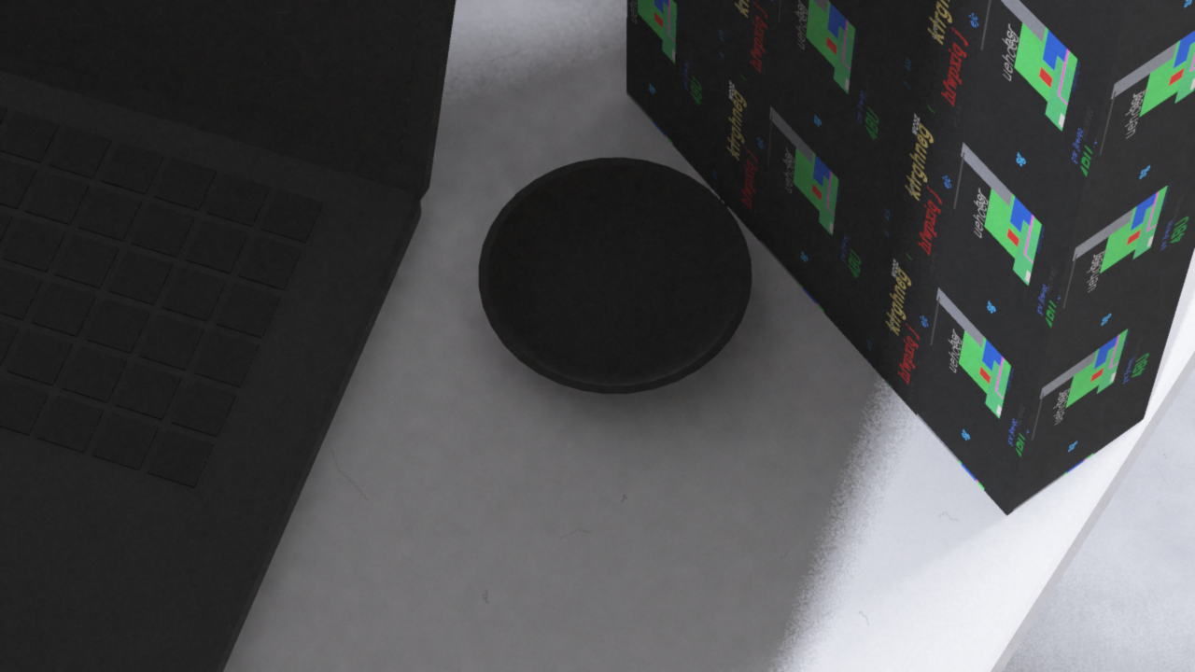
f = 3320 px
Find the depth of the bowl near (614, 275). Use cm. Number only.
109.2
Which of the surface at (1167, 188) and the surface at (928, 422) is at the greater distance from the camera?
surface at (928, 422)
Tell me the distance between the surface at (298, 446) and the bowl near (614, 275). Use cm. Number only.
12.1
